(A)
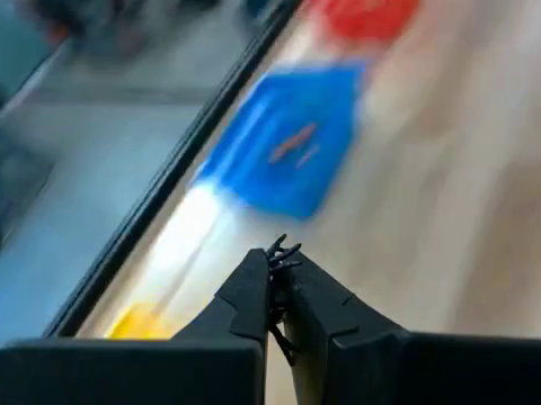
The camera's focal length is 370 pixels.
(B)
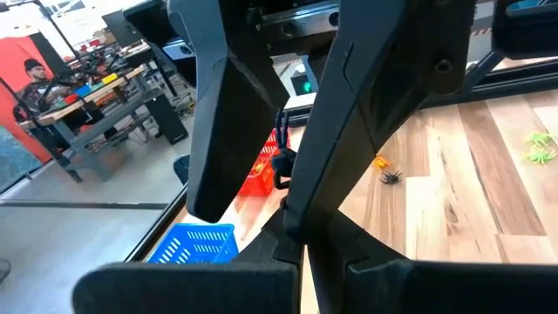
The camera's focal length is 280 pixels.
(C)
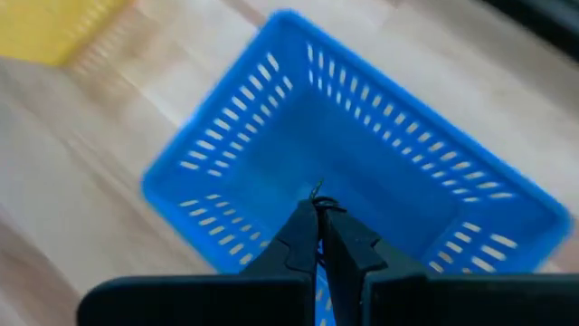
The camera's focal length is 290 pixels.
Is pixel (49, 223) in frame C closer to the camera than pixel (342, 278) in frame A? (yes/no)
Yes
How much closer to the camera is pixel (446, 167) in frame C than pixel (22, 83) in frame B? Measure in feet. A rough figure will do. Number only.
10
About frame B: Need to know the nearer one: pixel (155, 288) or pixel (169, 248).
pixel (155, 288)
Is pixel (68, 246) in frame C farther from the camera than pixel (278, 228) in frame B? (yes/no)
Yes
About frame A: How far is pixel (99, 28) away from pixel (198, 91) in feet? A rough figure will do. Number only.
5
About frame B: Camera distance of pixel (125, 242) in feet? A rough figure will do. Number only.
7
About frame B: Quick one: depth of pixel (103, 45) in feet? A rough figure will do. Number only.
12
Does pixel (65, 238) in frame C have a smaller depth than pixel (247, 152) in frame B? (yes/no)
No
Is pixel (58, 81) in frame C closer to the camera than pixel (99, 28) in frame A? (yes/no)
Yes
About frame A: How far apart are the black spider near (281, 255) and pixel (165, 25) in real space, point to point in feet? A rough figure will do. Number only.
13
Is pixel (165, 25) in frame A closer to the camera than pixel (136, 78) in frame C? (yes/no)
No
